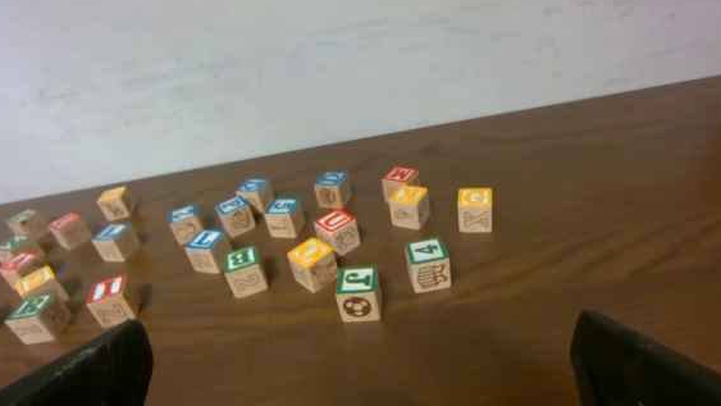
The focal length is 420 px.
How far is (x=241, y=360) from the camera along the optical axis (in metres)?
0.308

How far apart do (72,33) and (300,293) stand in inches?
18.54

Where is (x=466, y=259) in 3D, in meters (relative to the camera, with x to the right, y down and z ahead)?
(0.092, 0.049, 0.361)

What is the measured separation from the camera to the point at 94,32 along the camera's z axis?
0.529m

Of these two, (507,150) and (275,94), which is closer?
(507,150)

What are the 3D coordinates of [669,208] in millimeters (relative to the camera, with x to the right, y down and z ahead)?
(276, 5, 373)

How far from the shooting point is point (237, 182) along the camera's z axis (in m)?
0.566

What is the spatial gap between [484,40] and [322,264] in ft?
1.327

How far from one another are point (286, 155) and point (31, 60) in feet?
1.173

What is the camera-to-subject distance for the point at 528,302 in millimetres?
310

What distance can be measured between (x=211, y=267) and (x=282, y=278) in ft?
0.242

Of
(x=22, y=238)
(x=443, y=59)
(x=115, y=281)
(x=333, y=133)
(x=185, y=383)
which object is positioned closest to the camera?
(x=185, y=383)

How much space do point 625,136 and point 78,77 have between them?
709mm

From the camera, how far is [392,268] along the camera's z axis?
36.6 centimetres

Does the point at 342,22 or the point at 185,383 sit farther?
the point at 342,22

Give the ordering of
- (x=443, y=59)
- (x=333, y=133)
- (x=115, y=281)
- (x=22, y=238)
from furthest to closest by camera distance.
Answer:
(x=333, y=133), (x=443, y=59), (x=22, y=238), (x=115, y=281)

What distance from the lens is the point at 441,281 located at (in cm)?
33.2

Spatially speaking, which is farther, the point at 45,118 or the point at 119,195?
the point at 45,118

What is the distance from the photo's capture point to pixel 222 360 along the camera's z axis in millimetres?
311

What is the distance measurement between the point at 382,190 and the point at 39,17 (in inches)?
19.20

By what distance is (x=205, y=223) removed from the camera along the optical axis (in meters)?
0.489

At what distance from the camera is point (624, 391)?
79 millimetres

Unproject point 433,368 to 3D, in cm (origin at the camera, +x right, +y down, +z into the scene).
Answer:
(4.9, 11.0, 27.7)
